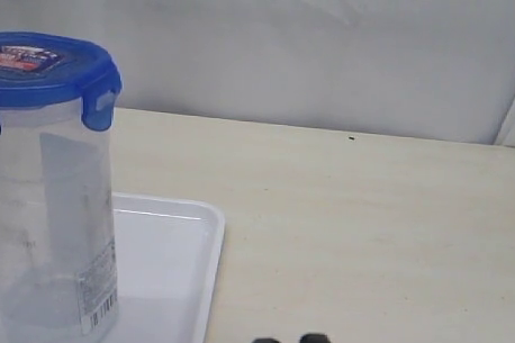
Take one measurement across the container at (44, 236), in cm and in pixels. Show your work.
Real size ~ 18.5 cm
Edge pixels: (2, 33), (108, 331)
Size in the image = sqrt((108 - 2)**2 + (331 - 33)**2) = 316 px
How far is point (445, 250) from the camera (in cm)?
49.6
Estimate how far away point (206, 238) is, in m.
0.469
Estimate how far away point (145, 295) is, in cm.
40.6
